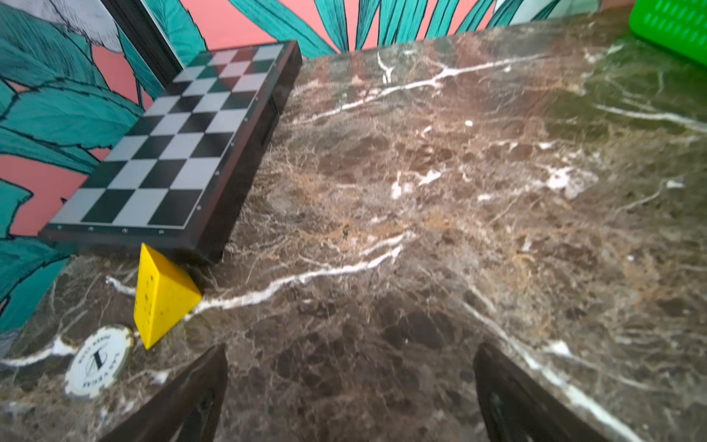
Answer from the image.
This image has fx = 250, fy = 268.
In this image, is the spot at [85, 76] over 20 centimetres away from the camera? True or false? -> True.
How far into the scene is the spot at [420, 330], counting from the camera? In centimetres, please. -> ~14.0 centimetres.
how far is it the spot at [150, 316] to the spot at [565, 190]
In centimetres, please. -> ~28.2 centimetres.
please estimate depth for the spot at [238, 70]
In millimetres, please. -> ~293 millimetres.
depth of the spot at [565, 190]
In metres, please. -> ~0.174 metres.
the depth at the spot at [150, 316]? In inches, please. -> ~5.9 inches.
